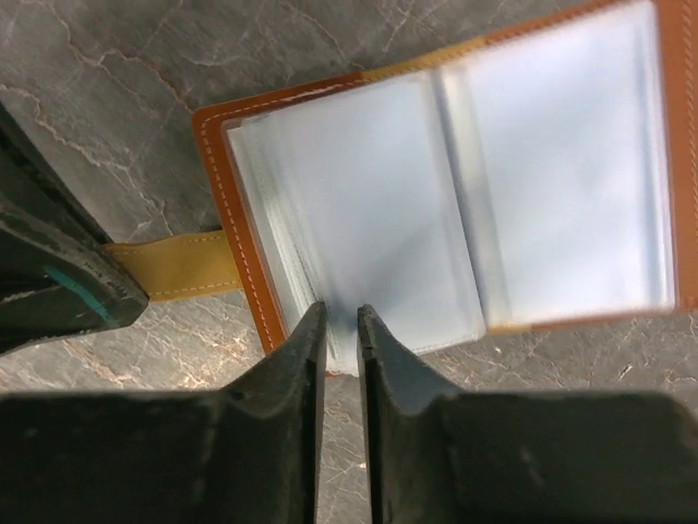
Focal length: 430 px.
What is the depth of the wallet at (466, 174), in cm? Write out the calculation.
True size ≈ 10.4 cm
Edges: (442, 49), (497, 332)
Size in the image = √((497 - 442)² + (332 - 49)²) = 288 px
Depth = focal length × true size / size in the image = 430 × 10.4 / 288 = 15.5 cm
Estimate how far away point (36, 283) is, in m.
0.088
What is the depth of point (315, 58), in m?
0.143
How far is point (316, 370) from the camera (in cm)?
9.6
